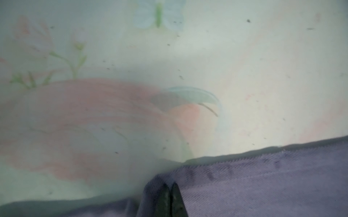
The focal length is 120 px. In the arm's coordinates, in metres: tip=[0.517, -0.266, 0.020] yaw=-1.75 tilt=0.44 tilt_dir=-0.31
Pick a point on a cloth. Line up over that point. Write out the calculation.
Cloth: pixel (263, 178)
Spot straight below the gripper: (171, 181)
Offset right in the picture ≈ 0.075 m
Offset up in the picture ≈ -0.001 m
Picture right, in the arm's axes = (cos(yaw), sin(yaw)) = (cos(-1.75), sin(-1.75)) = (-0.178, -0.984)
Picture up, in the arm's axes = (-sin(yaw), cos(yaw)) = (0.984, -0.178)
Move = offset right × picture right + offset up × picture up = 0.075 × (-0.178, -0.984) + (-0.001) × (0.984, -0.178) = (-0.014, -0.074) m
Target = tip + move = (0.517, -0.266) + (-0.014, -0.074) = (0.503, -0.340) m
Distance to move = √((-0.014)² + (-0.074)²) = 0.075 m
Lined up before the move (within 0.02 m)? 0.075 ≥ 0.02, so no
